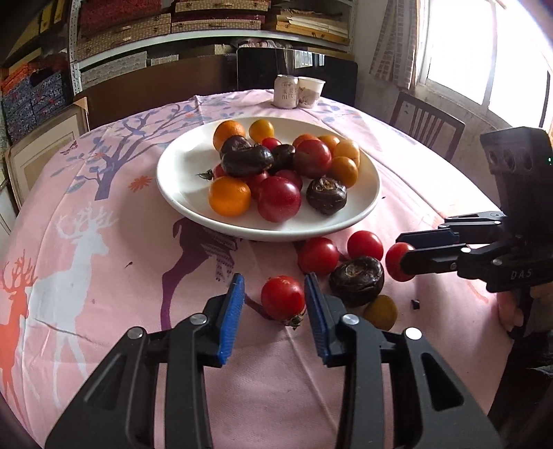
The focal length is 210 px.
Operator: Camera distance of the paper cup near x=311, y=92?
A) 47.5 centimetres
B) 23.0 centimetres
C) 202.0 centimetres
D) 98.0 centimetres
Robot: A
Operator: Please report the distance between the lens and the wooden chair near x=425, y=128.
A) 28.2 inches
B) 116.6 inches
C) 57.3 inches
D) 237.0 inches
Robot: A
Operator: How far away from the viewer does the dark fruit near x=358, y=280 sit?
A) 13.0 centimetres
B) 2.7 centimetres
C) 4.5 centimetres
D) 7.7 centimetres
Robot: A
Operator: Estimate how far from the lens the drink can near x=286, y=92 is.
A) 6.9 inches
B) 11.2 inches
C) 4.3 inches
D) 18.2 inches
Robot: D
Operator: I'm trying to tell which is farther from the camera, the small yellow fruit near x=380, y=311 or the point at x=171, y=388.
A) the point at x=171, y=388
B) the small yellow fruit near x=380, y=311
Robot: B
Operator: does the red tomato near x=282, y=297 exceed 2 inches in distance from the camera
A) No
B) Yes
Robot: B
